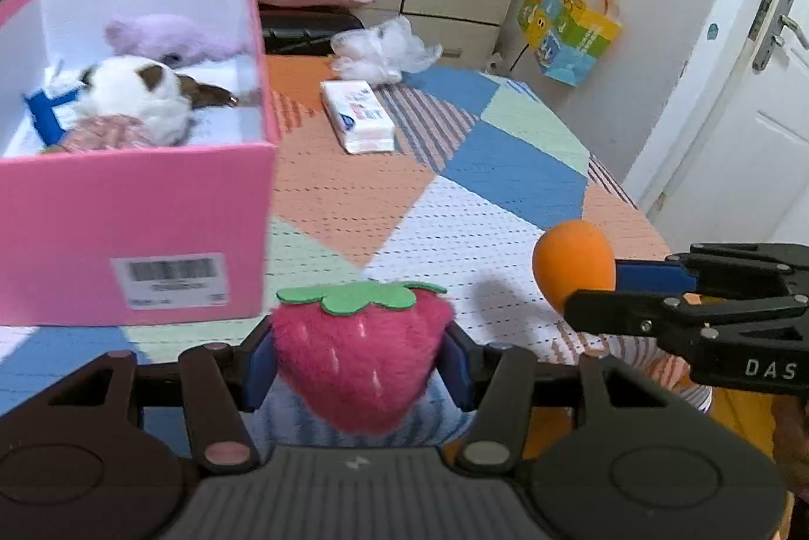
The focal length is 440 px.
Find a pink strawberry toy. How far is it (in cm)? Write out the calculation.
Position in the image: (356, 347)
Edge pixels: (277, 355), (434, 359)
Size in the image = √((434 − 277)² + (359 − 355)²) = 157 px
Actual size ≈ 4.8 cm
Depth = focal length × actual size ÷ size in the image = 440 × 4.8 ÷ 157 = 13.5 cm
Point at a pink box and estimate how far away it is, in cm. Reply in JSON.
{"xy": [48, 238], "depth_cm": 15.0}
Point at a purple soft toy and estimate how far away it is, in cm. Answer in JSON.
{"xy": [172, 40], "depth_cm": 27.4}
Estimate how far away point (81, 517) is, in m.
0.039
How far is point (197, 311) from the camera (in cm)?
20.9
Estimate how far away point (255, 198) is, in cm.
16.4
